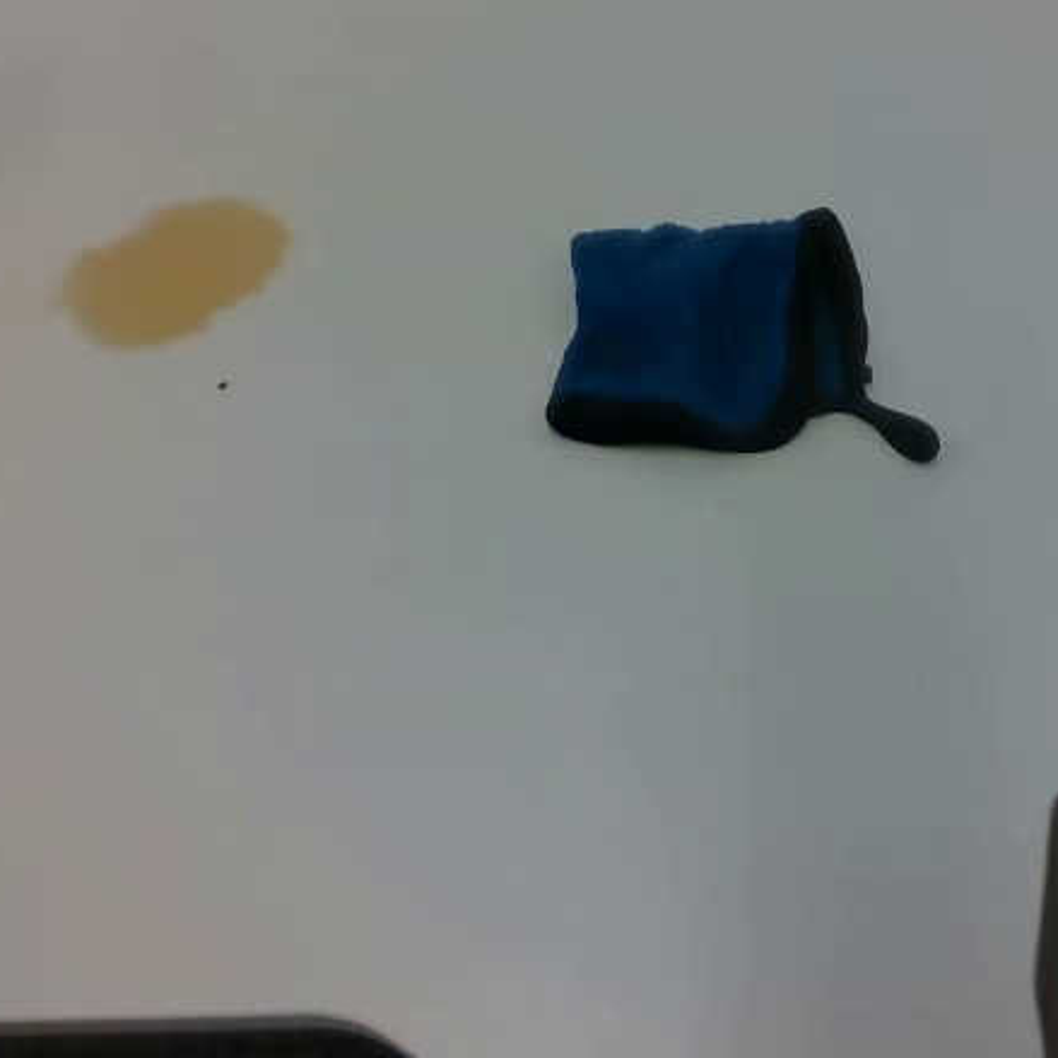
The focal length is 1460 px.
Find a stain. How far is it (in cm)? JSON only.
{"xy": [153, 287], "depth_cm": 61.4}
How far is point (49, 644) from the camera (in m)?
0.525
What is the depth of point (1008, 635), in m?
0.518
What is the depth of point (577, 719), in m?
0.503
